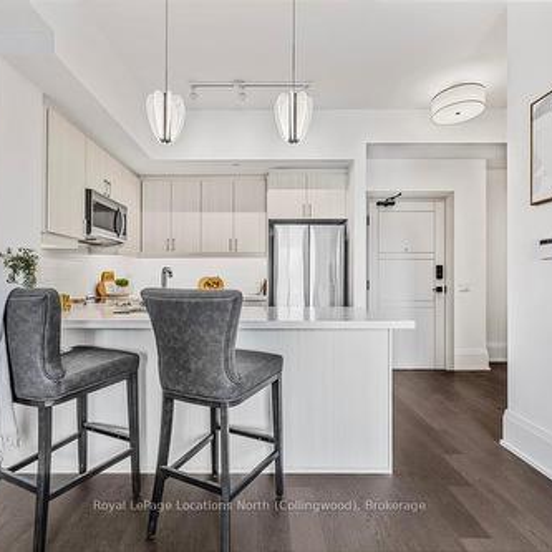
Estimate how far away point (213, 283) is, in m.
4.273
